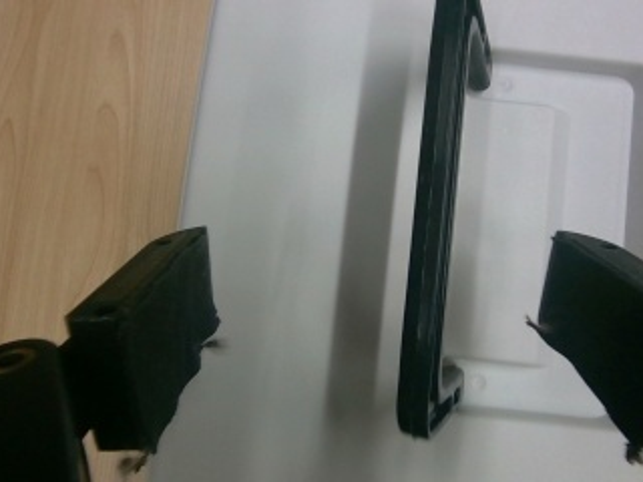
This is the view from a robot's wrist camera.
Input: Where along the depth axis is the handle bar @ [435, 231], counting from the camera?
(A) 2.3 inches
(B) 3.5 inches
Output: (B)
Input: If I'm looking through this camera, how far away is pixel [414, 23]?
(A) 5.3 inches
(B) 10.2 inches
Output: (A)
Input: Work out how far pixel [334, 179] is from the camera's viewpoint.
(A) 5.2 inches
(B) 10.4 inches
(C) 41.8 inches
(D) 20.9 inches
Output: (A)
Input: What's the depth to pixel [511, 338]?
(A) 2.8 inches
(B) 5.0 inches
Output: (B)
